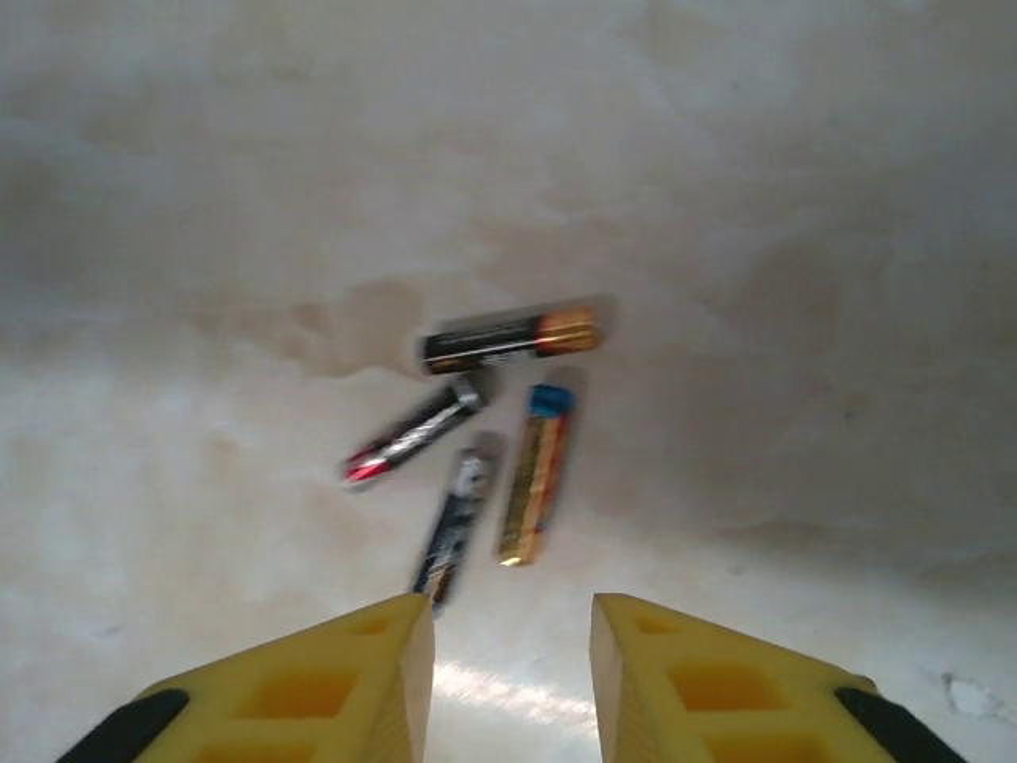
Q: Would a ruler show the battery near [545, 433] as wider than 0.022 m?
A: No.
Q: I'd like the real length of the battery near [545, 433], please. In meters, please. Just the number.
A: 0.043
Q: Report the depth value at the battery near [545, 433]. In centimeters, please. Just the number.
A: 14.5
